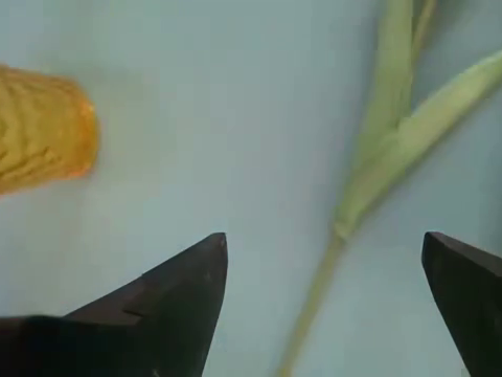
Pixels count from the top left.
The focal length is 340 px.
**Question:** How far must the jaws travel forward to reach the level of the yellow vase? (Unit: centimeters) Tell me briefly.
**Answer:** About 6.3 cm along the axis.

**Question:** What distance is the leaf at (x=404, y=147) from the camera at? (Unit: centimeters) Tell me briefly.
**Answer:** About 13.0 cm from the camera.

**Question:** right of the claw: the yellow vase?
**Answer:** No.

**Question:** Tell me the sideways offset of the leaf at (x=404, y=147) relative to the end effector. (Unit: centimeters) Answer in a sentence.
**Answer:** That's 2.9 cm to the right.

**Question:** For the tool to point directly at the leaf at (x=404, y=147), does it move up or down in the camera picture? Answer in a sentence.
**Answer:** I'd say up.

